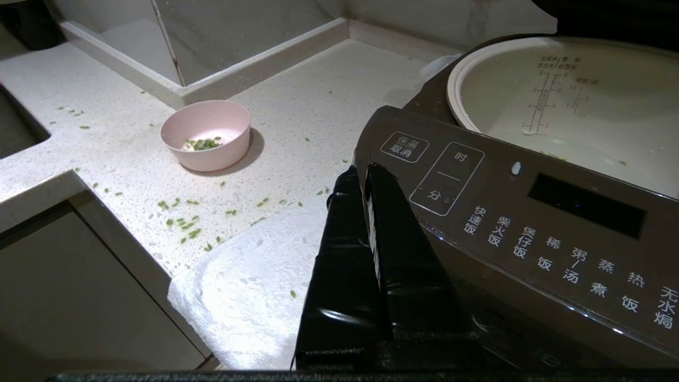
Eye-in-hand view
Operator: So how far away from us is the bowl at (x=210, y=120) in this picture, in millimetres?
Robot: The distance from the camera to the bowl at (x=210, y=120) is 503 millimetres.
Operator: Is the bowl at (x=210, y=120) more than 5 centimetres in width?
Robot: yes
